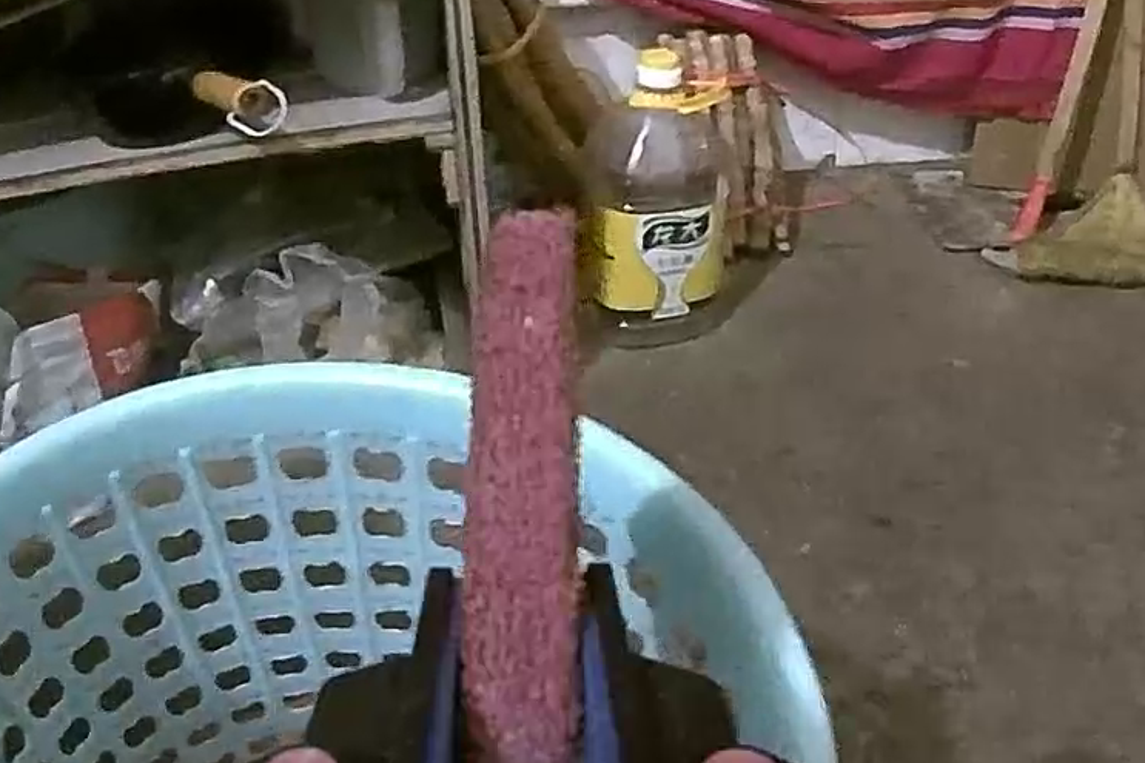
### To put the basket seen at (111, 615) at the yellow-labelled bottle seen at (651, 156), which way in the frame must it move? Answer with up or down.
up

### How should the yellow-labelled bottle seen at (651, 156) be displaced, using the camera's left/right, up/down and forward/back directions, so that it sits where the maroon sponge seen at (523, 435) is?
5.8 inches left, 8.4 inches down, 34.8 inches back

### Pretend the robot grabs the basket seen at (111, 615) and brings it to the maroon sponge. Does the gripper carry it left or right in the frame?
right

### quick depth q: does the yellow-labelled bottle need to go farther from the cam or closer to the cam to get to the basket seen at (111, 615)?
closer

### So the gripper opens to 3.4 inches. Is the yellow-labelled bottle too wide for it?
yes

